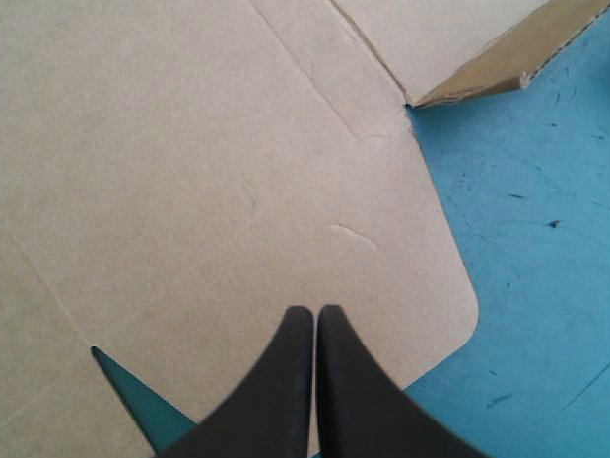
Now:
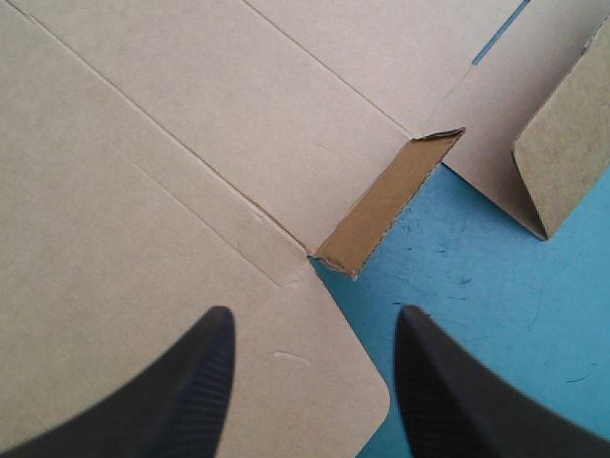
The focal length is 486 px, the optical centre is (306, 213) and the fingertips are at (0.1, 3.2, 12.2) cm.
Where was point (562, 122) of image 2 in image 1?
out of view
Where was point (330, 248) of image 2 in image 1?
[450, 86]
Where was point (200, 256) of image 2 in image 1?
[257, 75]
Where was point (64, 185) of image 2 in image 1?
out of view
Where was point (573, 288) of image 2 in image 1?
out of view
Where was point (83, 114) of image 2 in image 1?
out of view
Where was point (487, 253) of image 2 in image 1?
out of view
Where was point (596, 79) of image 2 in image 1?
out of view
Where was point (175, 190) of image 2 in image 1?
out of view
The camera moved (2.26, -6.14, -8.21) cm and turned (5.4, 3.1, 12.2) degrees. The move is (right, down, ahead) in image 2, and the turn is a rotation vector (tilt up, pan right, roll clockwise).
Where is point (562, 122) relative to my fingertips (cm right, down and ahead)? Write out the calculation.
Same point in image 1: out of view, so can't triangulate
Depth by eye ≈ 24.8 cm
Right of the camera ≈ 12.9 cm
Down from the camera ≈ -4.6 cm
From the fingertips = (right, down, depth) − fingertips = (12.9, -4.6, 24.8) − (0.1, 3.2, 12.2) = (12.8, -7.8, 12.6) cm
Between the fingers? no
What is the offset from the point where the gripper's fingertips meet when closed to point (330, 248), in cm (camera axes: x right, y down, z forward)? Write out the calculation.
Same point in image 1: (450, 86)
Lens distortion: small
Without the rotation = (450, 86) rotated by (-5.4, -3.1, -12.2) degrees = (395, 111)
Disparity in y = 111 − 248 = -137 px
Pixels from centre = 111 − 213 = -102 px
Depth = (focal length × move down − pixels from centre × move ahead) ÷ disparity = (486 × (-6.14) − (-102) × (-8.21)) ÷ (-137) = (-2984.04 − 837.42) ÷ (-137) = -3821.46 ÷ (-137) = 27.9 cm
Right of the camera = (x − centre x) × depth ÷ focal length = (330 − 306) × 27.9 ÷ 486 = 1.4 cm
Down from the camera = (y − centre y) × depth ÷ focal length = (248 − 213) × 27.9 ÷ 486 = 2.0 cm
From the fingertips = (right, down, depth) − fingertips = (1.4, 2.0, 27.9) − (0.1, 3.2, 12.2) = (1.3, -1.2, 15.7) cm
Between the fingers? no
